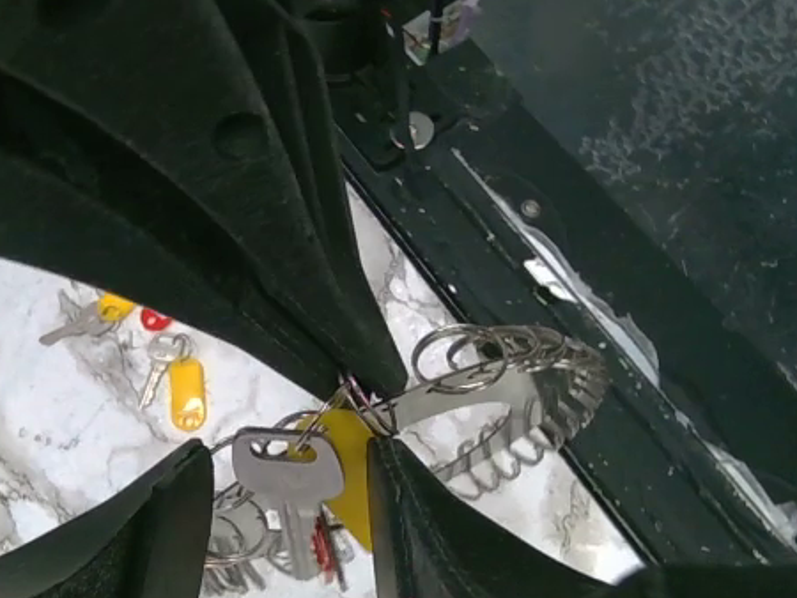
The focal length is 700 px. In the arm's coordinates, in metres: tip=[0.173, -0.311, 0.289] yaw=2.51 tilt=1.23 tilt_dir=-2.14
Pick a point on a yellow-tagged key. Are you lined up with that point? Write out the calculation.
Yellow-tagged key: at (346, 430)
Spot straight below the gripper: (291, 456)
Error right in the picture ~ 0.013 m
Error up in the picture ~ 0.004 m
Picture right, in the arm's axes = (cos(yaw), sin(yaw)) = (cos(2.51), sin(2.51)) = (-0.807, 0.590)
Picture up, in the arm's axes = (-sin(yaw), cos(yaw)) = (-0.590, -0.807)
Move = error right * picture right + error up * picture up = 0.013 * (-0.807, 0.590) + 0.004 * (-0.590, -0.807) = (-0.013, 0.004) m
New position = tip + move = (0.173, -0.311) + (-0.013, 0.004) = (0.160, -0.307) m
Distance to move = sqrt((-0.013)**2 + 0.004**2) = 0.014 m
Lined up (within 0.02 m)? 0.014 < 0.02, so yes
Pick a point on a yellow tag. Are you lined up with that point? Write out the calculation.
Yellow tag: at (185, 372)
Spot straight below the gripper: (291, 456)
Error right in the picture ~ -0.123 m
Error up in the picture ~ 0.118 m
Picture right, in the arm's axes = (cos(yaw), sin(yaw)) = (cos(2.51), sin(2.51)) = (-0.807, 0.590)
Picture up, in the arm's axes = (-sin(yaw), cos(yaw)) = (-0.590, -0.807)
Move = error right * picture right + error up * picture up = -0.123 * (-0.807, 0.590) + 0.118 * (-0.590, -0.807) = (0.030, -0.168) m
New position = tip + move = (0.173, -0.311) + (0.030, -0.168) = (0.203, -0.479) m
Distance to move = sqrt(0.030**2 + (-0.168)**2) = 0.171 m
Lined up (within 0.02 m)? 0.171 >= 0.02, so no
